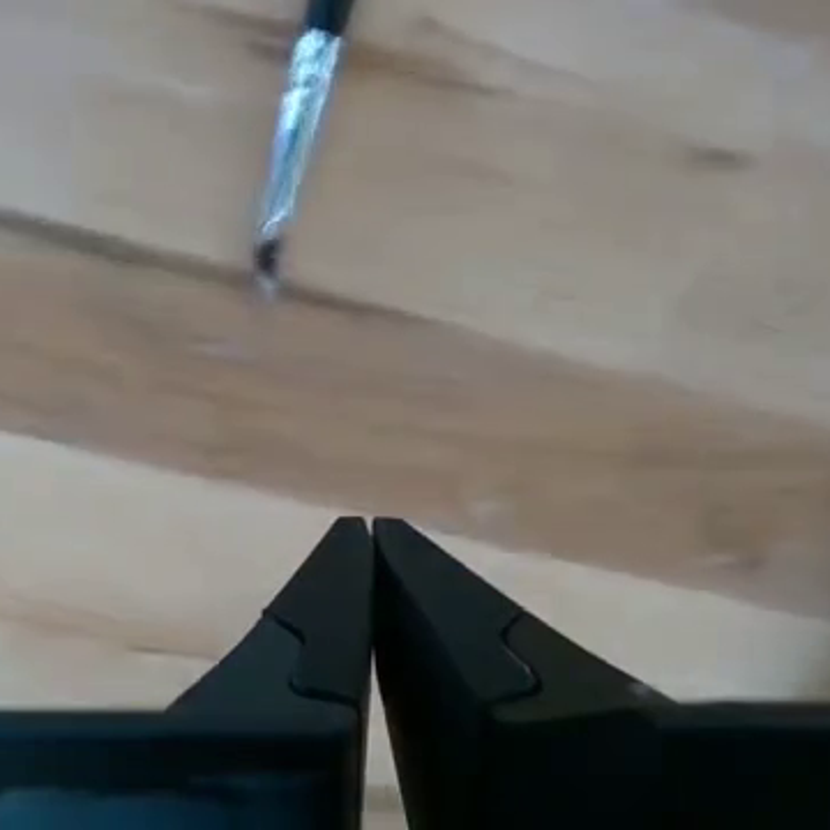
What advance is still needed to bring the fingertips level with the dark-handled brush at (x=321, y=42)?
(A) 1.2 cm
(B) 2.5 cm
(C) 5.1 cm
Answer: (B) 2.5 cm
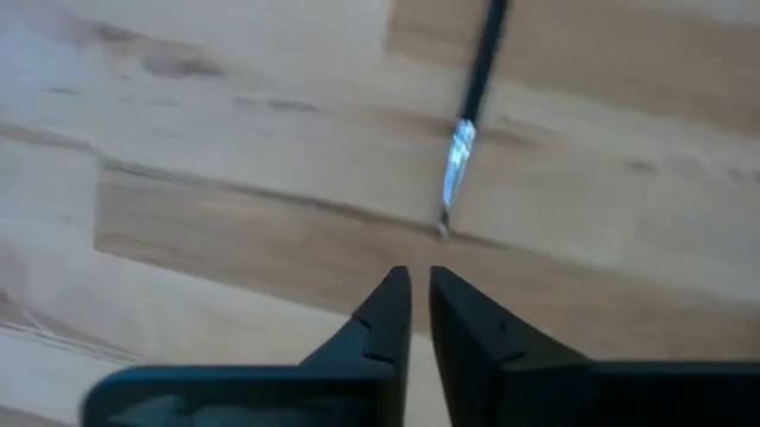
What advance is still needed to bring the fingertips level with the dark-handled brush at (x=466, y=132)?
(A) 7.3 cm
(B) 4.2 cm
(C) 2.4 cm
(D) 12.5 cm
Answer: (B) 4.2 cm
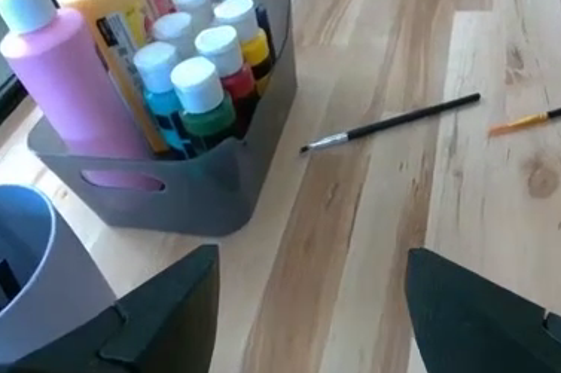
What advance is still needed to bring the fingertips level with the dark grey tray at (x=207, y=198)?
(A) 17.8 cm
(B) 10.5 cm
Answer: (A) 17.8 cm
